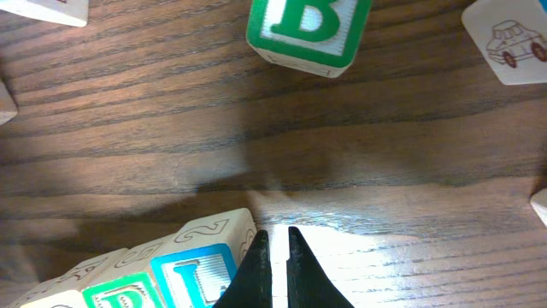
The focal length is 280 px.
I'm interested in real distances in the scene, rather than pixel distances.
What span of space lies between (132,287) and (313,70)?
9.8cm

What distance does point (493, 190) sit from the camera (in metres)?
0.10

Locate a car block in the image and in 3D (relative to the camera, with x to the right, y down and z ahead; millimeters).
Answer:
(508, 43), at (70, -32, 81)

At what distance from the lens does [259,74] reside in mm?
107

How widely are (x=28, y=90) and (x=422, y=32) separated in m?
0.16

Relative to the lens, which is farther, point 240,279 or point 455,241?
point 455,241

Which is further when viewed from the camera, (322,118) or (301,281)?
(322,118)

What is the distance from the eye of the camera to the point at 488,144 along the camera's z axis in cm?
10.0

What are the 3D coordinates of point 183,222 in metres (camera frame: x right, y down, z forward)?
(-0.039, 0.031, 0.123)

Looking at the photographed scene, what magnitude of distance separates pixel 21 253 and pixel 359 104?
0.18m

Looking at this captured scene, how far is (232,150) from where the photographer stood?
4.49 inches

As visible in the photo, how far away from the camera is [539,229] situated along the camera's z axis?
10.2 cm

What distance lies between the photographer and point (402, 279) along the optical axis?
11.3 cm

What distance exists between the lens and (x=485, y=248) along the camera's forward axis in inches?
4.18

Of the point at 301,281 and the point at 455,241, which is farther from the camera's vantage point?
the point at 455,241

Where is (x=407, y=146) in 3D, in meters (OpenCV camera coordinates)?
(0.051, -0.002, 0.104)

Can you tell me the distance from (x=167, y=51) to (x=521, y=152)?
138 millimetres

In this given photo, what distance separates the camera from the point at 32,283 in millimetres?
142
